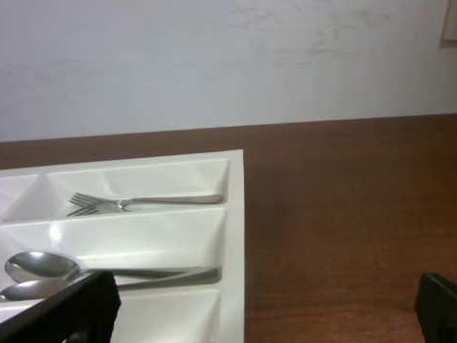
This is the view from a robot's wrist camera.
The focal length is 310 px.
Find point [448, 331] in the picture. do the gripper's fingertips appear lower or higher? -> higher
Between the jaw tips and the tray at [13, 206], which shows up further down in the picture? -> the jaw tips
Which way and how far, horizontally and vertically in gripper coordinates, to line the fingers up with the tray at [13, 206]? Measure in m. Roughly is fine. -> left: 0.29 / down: 0.11
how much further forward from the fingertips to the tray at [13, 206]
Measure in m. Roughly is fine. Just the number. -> 0.23
